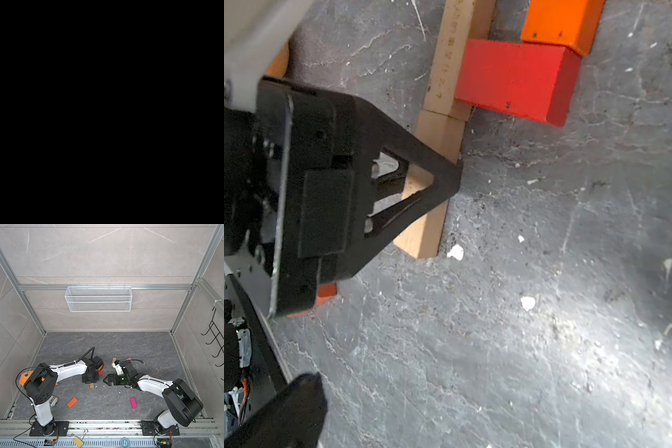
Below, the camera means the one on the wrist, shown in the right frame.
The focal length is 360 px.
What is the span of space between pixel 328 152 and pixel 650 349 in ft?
0.420

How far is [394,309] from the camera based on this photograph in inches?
9.78

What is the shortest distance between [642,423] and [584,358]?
2.8 centimetres

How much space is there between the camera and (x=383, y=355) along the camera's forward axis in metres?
0.257

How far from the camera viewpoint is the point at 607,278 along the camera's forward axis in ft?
0.456

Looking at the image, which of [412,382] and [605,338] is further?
[412,382]

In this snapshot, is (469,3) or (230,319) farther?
(230,319)

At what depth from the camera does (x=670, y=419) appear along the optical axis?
4.84 inches

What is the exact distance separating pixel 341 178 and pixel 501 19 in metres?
0.118

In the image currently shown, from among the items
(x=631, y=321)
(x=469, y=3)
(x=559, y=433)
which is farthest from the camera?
(x=469, y=3)

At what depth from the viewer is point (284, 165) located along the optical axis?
11.4 cm

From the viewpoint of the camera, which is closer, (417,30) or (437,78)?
(437,78)

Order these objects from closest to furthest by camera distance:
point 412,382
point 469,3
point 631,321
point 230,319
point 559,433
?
point 631,321
point 559,433
point 469,3
point 412,382
point 230,319

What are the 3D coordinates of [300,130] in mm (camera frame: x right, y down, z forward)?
(-42, -26, 112)

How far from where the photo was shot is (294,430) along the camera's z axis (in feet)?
0.274

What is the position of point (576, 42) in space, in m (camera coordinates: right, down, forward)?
(0.052, -0.068, 0.134)

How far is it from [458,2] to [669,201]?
0.141 m

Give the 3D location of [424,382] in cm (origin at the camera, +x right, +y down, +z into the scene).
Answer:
(-1.1, 8.4, 22.4)

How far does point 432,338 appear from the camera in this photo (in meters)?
0.219

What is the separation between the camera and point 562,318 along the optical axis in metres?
0.155

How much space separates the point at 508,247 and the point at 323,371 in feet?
0.691

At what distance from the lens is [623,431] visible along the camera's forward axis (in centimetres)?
13.6
